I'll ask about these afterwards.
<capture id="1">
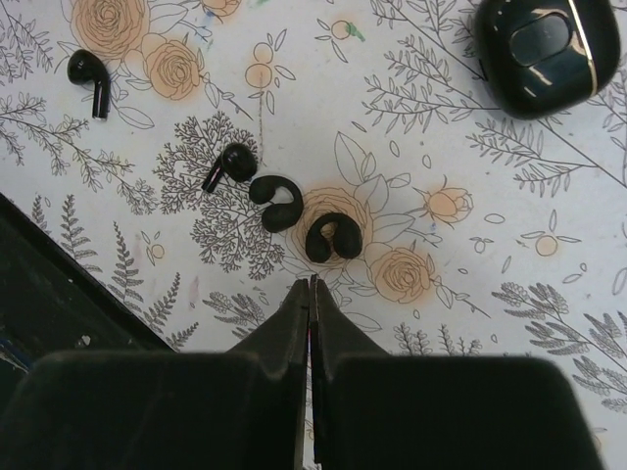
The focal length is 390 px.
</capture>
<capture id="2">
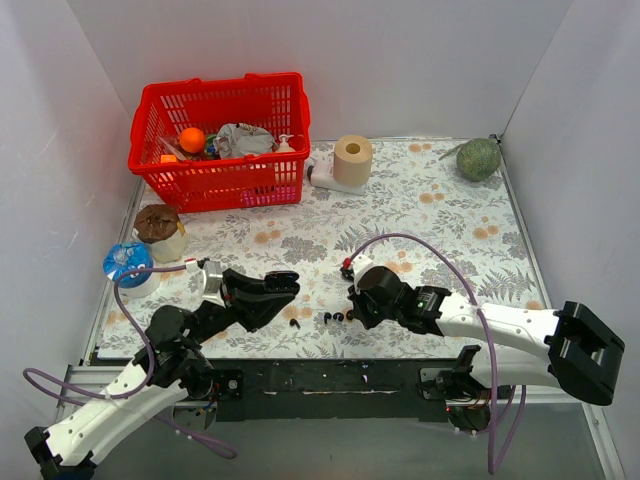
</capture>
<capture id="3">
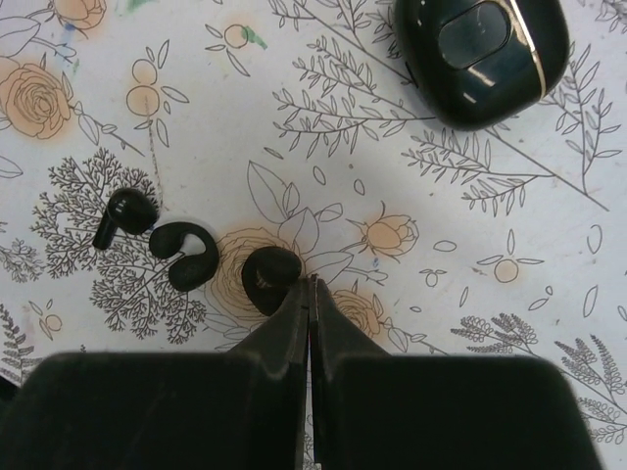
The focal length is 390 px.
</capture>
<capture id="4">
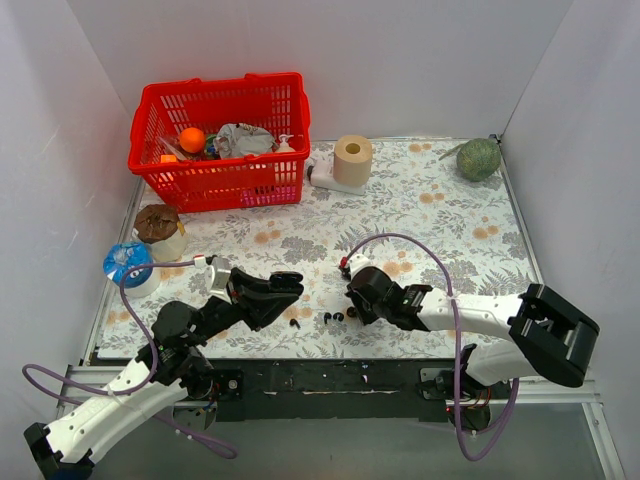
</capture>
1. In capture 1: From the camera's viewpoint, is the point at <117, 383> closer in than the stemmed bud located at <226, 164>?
Yes
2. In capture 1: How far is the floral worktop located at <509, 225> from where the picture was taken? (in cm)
17.1 cm
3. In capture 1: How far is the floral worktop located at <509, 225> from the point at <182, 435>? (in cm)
17.3 cm
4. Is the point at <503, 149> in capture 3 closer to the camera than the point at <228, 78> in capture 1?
Yes
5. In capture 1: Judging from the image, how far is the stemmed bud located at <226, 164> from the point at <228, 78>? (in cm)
4.2 cm
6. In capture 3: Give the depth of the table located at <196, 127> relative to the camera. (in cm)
14.3 cm
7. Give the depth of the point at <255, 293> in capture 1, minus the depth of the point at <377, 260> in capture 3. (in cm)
4.7 cm
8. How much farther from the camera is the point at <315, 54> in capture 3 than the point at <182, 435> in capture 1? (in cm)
10.5 cm
